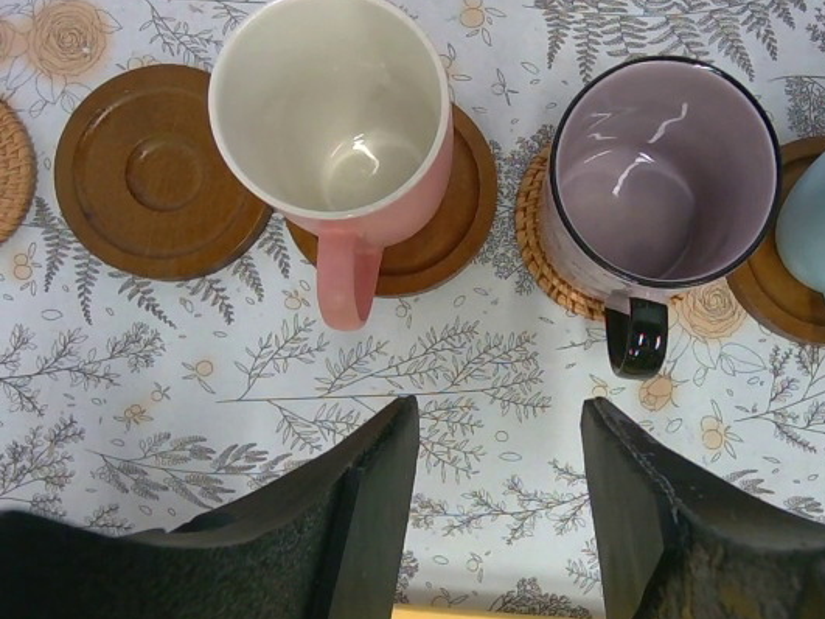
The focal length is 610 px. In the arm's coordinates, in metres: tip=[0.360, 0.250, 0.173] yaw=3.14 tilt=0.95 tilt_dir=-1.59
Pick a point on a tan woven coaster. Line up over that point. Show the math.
Tan woven coaster: at (19, 174)
Where the gripper would land: (497, 397)
Offset right in the picture ~ -0.241 m
Offset up in the picture ~ 0.114 m
Picture right, in the arm's axes = (cos(yaw), sin(yaw)) = (cos(3.14), sin(3.14)) = (-1.000, 0.002)
Picture up, in the arm's axes = (-sin(yaw), cos(yaw)) = (-0.002, -1.000)
Move = offset right * picture right + offset up * picture up = -0.241 * (-1.000, 0.002) + 0.114 * (-0.002, -1.000) = (0.241, -0.114) m
Goal = tip + move = (0.360, 0.250) + (0.241, -0.114) = (0.601, 0.136) m
Length of the move = sqrt(0.241**2 + (-0.114)**2) = 0.267 m
Lined up before the move (within 0.02 m)? 0.267 >= 0.02, so no
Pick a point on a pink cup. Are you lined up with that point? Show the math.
Pink cup: at (330, 89)
Where the gripper would land: (497, 397)
Offset right in the picture ~ -0.070 m
Offset up in the picture ~ 0.132 m
Picture right, in the arm's axes = (cos(yaw), sin(yaw)) = (cos(3.14), sin(3.14)) = (-1.000, 0.002)
Picture up, in the arm's axes = (-sin(yaw), cos(yaw)) = (-0.002, -1.000)
Move = offset right * picture right + offset up * picture up = -0.070 * (-1.000, 0.002) + 0.132 * (-0.002, -1.000) = (0.070, -0.132) m
Goal = tip + move = (0.360, 0.250) + (0.070, -0.132) = (0.430, 0.118) m
Length of the move = sqrt(0.070**2 + (-0.132)**2) = 0.149 m
Lined up (within 0.02 m)? 0.149 >= 0.02, so no
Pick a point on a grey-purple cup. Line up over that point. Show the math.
Grey-purple cup: at (664, 162)
Where the gripper would land: (497, 397)
Offset right in the picture ~ 0.084 m
Offset up in the picture ~ 0.116 m
Picture right, in the arm's axes = (cos(yaw), sin(yaw)) = (cos(3.14), sin(3.14)) = (-1.000, 0.002)
Picture up, in the arm's axes = (-sin(yaw), cos(yaw)) = (-0.002, -1.000)
Move = offset right * picture right + offset up * picture up = 0.084 * (-1.000, 0.002) + 0.116 * (-0.002, -1.000) = (-0.084, -0.116) m
Goal = tip + move = (0.360, 0.250) + (-0.084, -0.116) = (0.276, 0.134) m
Length of the move = sqrt((-0.084)**2 + (-0.116)**2) = 0.143 m
Lined up before the move (within 0.02 m)? 0.143 >= 0.02, so no
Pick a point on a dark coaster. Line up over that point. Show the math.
Dark coaster: at (153, 201)
Where the gripper would land: (497, 397)
Offset right in the picture ~ -0.174 m
Offset up in the picture ~ 0.100 m
Picture right, in the arm's axes = (cos(yaw), sin(yaw)) = (cos(3.14), sin(3.14)) = (-1.000, 0.002)
Picture up, in the arm's axes = (-sin(yaw), cos(yaw)) = (-0.002, -1.000)
Move = offset right * picture right + offset up * picture up = -0.174 * (-1.000, 0.002) + 0.100 * (-0.002, -1.000) = (0.174, -0.100) m
Goal = tip + move = (0.360, 0.250) + (0.174, -0.100) = (0.534, 0.150) m
Length of the move = sqrt(0.174**2 + (-0.100)**2) = 0.201 m
Lined up before the move (within 0.02 m)? 0.201 >= 0.02, so no
